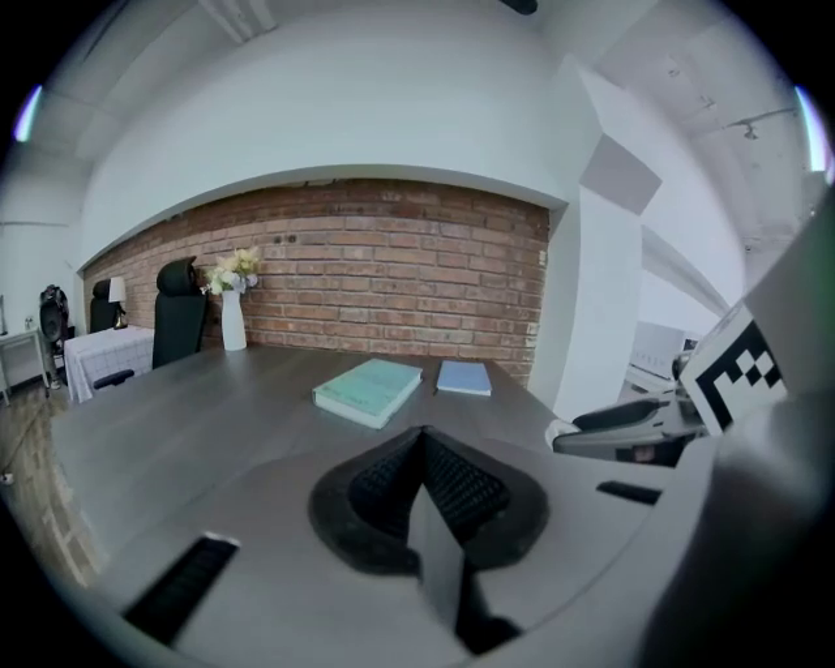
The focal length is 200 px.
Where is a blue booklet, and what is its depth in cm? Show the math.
Pixel: (459, 376)
Opposite edges: (440, 374), (488, 380)
Size in pixels = sqrt((488 - 440)^2 + (380 - 374)^2) = 48 px
Actual size: about 14.6 cm
Distance from the camera = focal length * actual size / size in pixels = 200 * 14.6 / 48 = 60.8 cm
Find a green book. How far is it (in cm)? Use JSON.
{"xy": [369, 393], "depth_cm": 40.5}
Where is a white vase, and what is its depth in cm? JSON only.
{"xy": [236, 337], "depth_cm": 62.4}
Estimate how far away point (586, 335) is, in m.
0.598
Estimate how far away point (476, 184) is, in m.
0.587
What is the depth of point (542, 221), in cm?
69.7
